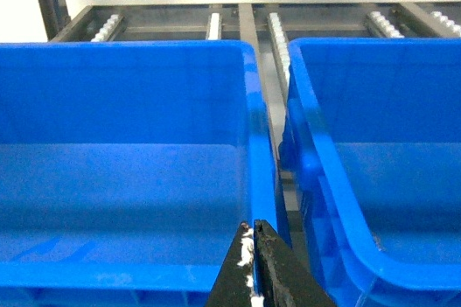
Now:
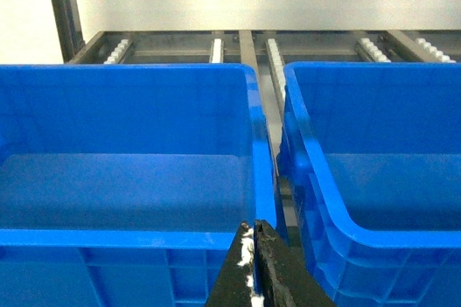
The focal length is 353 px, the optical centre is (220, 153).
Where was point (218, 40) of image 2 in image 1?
[215, 15]
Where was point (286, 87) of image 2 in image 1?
[290, 68]
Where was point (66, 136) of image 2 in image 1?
[41, 124]
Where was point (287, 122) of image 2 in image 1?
[291, 110]
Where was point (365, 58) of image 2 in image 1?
[375, 33]
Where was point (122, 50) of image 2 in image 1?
[111, 26]
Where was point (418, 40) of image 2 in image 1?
[434, 13]
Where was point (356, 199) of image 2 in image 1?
[369, 196]
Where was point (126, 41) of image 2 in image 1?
[116, 16]
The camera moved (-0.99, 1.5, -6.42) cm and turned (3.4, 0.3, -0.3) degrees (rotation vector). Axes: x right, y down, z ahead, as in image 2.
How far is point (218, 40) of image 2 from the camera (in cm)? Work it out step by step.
Match in image 1: (215, 15)
Lens distortion: small
With the camera's turn undone = (215, 15) rotated by (-3.4, -0.3, 0.3) degrees = (214, 39)
Disparity in x = 214 - 218 = -4 px, too small to triangulate
Depth by eye: about 107.6 cm
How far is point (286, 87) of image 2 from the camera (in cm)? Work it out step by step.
Match in image 1: (290, 68)
Lens distortion: small
With the camera's turn undone = (290, 68) rotated by (-3.4, -0.3, 0.3) degrees = (288, 90)
Disparity in y = 90 - 87 = 3 px, too small to triangulate
Depth by eye: about 45.2 cm
